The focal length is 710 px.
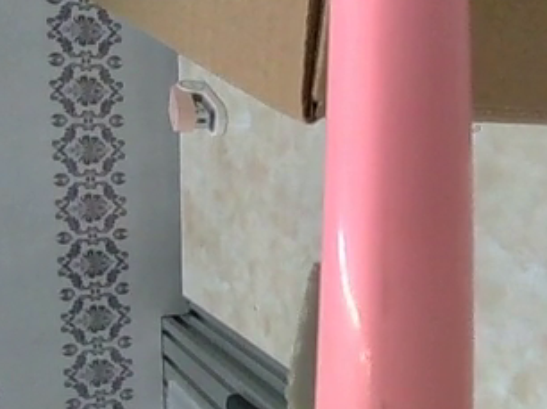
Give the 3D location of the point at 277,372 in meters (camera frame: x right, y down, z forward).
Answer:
(0.004, 0.137, 0.573)

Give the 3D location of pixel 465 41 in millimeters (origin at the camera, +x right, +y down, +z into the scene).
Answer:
(19, -16, 68)

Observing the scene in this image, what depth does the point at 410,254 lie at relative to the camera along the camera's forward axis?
0.204ft

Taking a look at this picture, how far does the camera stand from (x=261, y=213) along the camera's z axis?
21.06 inches

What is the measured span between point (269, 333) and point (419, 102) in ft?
1.585

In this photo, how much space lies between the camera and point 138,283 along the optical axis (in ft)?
2.590

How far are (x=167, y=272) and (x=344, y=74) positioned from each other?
74.8cm

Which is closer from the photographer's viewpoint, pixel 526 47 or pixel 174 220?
pixel 526 47

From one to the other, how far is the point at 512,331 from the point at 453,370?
25.3 centimetres

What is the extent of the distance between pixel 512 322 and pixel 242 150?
1.025 feet

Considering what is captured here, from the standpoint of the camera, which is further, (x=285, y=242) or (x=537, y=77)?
(x=285, y=242)

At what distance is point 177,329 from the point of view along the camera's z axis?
761 mm

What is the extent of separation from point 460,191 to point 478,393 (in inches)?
10.98

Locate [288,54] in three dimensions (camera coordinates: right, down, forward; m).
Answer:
(0.002, -0.022, 0.104)

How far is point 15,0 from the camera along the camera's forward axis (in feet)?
2.346

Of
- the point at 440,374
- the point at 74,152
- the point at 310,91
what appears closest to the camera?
the point at 440,374

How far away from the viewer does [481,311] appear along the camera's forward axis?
12.33 inches

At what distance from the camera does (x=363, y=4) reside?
68mm

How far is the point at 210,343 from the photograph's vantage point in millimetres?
702

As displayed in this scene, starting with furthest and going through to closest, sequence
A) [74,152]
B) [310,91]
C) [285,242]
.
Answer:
[74,152] → [285,242] → [310,91]

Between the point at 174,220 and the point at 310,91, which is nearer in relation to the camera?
the point at 310,91

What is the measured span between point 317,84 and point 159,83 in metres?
0.699

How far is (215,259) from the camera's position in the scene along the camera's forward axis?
2.088ft
